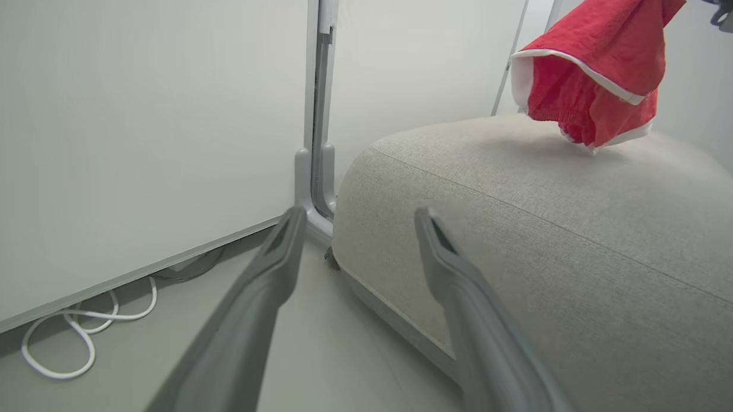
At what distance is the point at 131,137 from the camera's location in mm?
412

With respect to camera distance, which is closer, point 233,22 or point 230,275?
point 233,22

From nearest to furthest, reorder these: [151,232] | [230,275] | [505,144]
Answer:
1. [505,144]
2. [151,232]
3. [230,275]

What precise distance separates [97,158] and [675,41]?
1.520 metres

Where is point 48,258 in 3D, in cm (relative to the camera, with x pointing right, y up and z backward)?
(-45.4, -7.6, -39.5)

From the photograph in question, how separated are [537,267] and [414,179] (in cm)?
17.2

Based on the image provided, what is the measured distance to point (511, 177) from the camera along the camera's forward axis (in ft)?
1.086

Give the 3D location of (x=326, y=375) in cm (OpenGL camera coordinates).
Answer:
(-6.3, -26.7, -46.0)

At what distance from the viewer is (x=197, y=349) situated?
0.191 feet

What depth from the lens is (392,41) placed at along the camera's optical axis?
71.8cm

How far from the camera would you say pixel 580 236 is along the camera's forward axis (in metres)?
0.266

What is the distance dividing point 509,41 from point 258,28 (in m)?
1.182

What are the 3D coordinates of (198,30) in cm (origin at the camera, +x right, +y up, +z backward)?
(-25.2, 26.3, -41.5)

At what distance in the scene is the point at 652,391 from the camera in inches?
8.95

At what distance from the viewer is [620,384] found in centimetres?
24.3

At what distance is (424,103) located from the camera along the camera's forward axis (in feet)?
3.129

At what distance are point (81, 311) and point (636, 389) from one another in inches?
29.72

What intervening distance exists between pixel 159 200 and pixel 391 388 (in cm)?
48.4

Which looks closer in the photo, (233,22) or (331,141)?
(233,22)

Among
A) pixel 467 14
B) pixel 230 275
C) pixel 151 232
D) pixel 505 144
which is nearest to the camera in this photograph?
pixel 505 144

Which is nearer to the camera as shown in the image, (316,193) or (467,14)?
(316,193)

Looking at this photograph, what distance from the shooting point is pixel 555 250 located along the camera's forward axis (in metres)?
0.272

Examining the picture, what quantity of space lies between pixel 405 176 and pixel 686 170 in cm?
43.2
